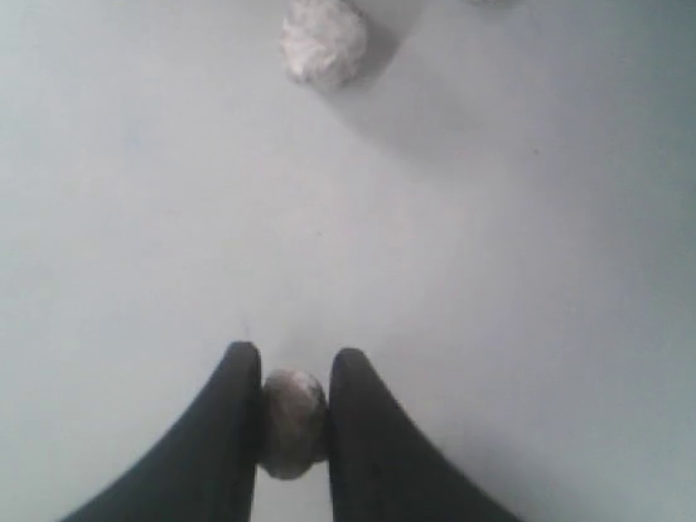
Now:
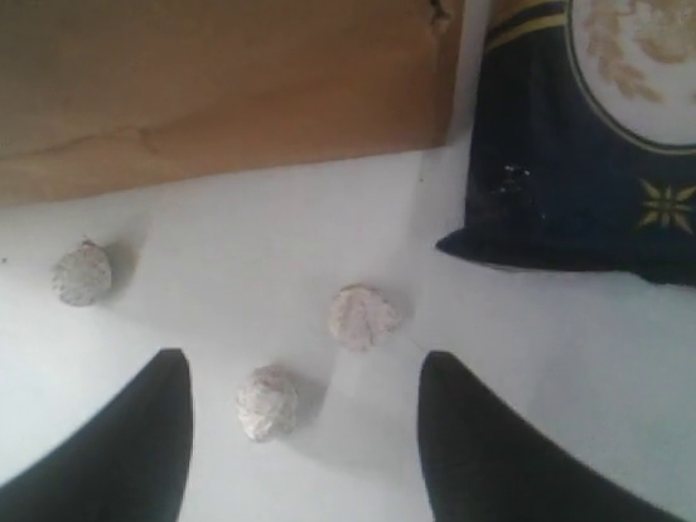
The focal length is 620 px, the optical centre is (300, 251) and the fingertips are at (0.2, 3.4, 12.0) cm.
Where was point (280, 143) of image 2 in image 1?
out of view
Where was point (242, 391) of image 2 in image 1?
[303, 2]
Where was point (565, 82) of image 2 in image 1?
out of view
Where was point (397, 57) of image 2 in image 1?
out of view
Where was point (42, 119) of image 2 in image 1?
out of view
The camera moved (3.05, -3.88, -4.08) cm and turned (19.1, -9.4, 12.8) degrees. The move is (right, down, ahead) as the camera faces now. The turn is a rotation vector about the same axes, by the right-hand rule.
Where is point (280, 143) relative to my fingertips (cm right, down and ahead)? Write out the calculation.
Match in image 1: out of view, so can't triangulate
Estimated depth ≈ 15.9 cm
Right of the camera = (x - centre x) · depth / focal length = (280 - 300) · 15.9 / 620 = -0.5 cm
Down from the camera = (y - centre y) · depth / focal length = (143 - 251) · 15.9 / 620 = -2.8 cm
Offset = (right, down, depth) - fingertips = (-0.5, -2.8, 15.9) - (0.2, 3.4, 12.0) = (-0.7, -6.2, 3.9) cm
Between the fingers? no
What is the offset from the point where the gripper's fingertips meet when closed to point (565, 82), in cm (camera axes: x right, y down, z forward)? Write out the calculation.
Match in image 1: out of view, so can't triangulate
Estimated depth ≈ 15.6 cm
Right of the camera = (x - centre x) · depth / focal length = (565 - 300) · 15.6 / 620 = 6.7 cm
Down from the camera = (y - centre y) · depth / focal length = (82 - 251) · 15.6 / 620 = -4.3 cm
Offset = (right, down, depth) - fingertips = (6.7, -4.3, 15.6) - (0.2, 3.4, 12.0) = (6.5, -7.7, 3.6) cm
Between the fingers? no
